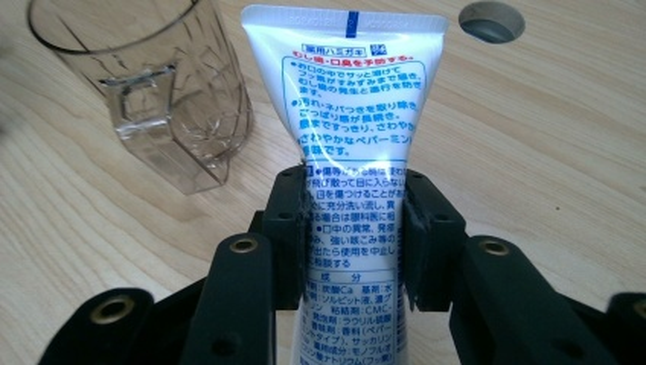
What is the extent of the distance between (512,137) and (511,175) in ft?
0.092

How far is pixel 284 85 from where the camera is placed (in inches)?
3.61

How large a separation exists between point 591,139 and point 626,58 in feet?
0.261

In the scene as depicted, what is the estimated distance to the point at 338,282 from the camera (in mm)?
89

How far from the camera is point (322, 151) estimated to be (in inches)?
3.52

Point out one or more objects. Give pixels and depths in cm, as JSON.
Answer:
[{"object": "mug", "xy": [163, 99], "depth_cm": 14.1}, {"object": "white toothpaste tube", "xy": [346, 123], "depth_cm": 8.9}]

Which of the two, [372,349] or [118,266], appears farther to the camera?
[118,266]

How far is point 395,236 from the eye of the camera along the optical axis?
8.9 centimetres

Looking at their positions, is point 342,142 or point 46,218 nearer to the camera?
point 342,142

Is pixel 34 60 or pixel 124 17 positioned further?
pixel 34 60

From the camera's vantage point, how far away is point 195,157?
15.6cm

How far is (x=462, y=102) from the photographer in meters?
0.226

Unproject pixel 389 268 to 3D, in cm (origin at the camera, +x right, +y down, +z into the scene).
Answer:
(1.8, 2.3, 8.9)

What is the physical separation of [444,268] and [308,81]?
0.059 metres

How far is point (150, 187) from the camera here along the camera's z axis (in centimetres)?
21.2

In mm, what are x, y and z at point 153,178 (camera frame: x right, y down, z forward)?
(-110, -2, 215)

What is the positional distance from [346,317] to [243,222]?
4.77 inches

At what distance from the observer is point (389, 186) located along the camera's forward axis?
0.089 m
